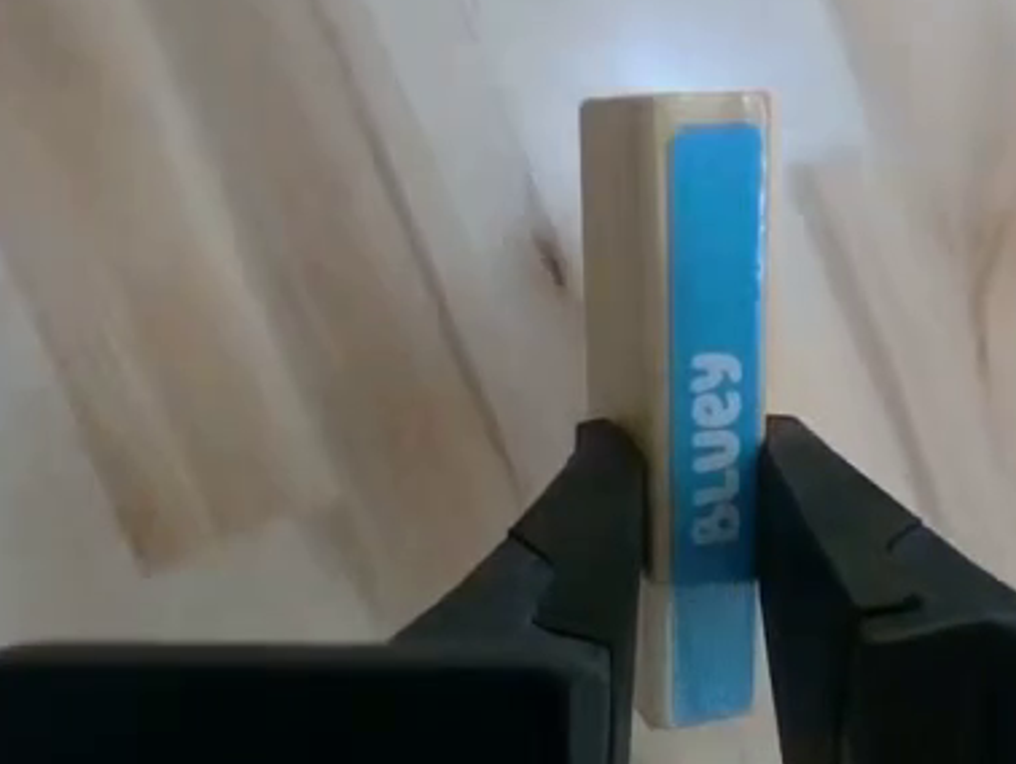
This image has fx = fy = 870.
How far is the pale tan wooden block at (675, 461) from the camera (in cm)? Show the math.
Real span ≈ 7.3 cm
Edge pixels: (675, 92), (675, 724)
Span in the image = 724 − 92 = 632 px
Depth = focal length × real span / span in the image = 870 × 7.3 / 632 = 10.0 cm
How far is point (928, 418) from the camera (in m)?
0.183
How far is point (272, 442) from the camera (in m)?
0.179
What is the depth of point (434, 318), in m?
0.180
